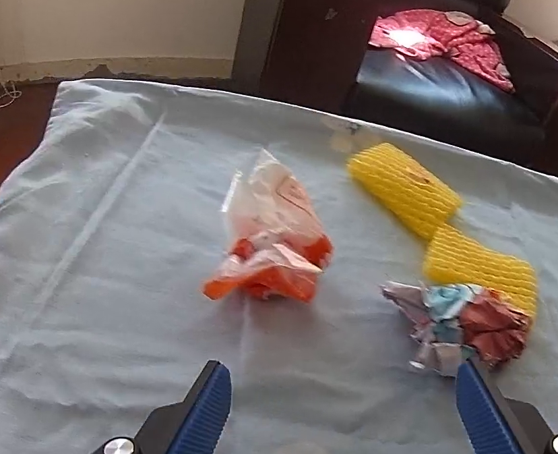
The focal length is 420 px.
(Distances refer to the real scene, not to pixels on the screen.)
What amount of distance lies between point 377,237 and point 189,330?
13.1 cm

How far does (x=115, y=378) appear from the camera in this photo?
0.535 feet

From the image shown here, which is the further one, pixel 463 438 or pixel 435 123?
pixel 435 123

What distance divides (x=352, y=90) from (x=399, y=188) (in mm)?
572

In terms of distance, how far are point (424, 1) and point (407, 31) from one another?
189 millimetres

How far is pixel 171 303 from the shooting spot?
7.77 inches

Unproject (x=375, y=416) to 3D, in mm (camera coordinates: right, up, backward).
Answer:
(42, -85, -169)

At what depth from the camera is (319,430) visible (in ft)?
0.53

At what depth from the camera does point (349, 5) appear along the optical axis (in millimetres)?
658

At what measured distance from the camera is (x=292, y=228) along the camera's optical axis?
0.19m

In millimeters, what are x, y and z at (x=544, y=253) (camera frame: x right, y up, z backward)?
(207, -18, -279)

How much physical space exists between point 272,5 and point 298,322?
70.1 centimetres

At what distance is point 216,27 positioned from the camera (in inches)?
52.56

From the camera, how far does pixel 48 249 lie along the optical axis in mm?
203

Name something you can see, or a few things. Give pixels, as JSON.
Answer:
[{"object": "orange-and-clear plastic bag", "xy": [276, 234]}]

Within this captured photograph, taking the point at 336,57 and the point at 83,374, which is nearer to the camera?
the point at 83,374

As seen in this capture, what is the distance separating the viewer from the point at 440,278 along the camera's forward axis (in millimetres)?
225

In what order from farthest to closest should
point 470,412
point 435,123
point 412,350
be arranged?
point 435,123, point 412,350, point 470,412
